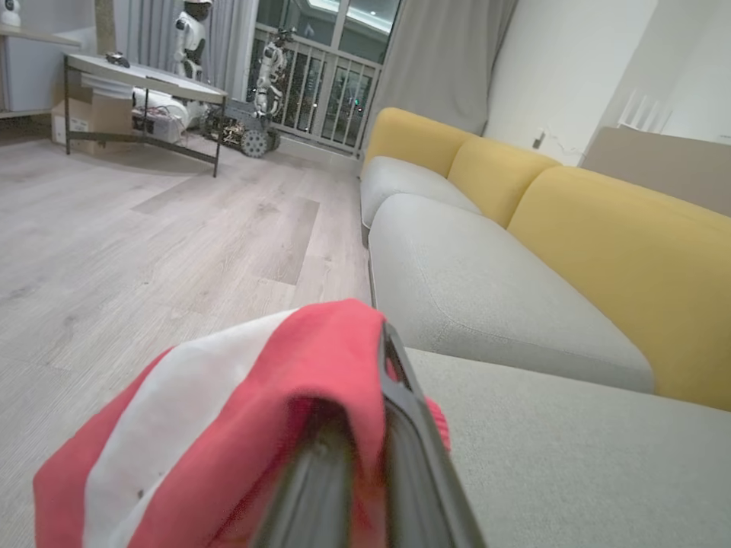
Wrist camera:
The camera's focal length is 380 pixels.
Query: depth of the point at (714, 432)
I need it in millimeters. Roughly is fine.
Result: 601 millimeters
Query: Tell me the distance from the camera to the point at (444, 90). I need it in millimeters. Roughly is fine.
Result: 3363 millimeters
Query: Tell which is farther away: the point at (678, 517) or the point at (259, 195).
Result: the point at (259, 195)
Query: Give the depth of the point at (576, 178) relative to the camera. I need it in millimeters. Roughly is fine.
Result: 1429 millimeters
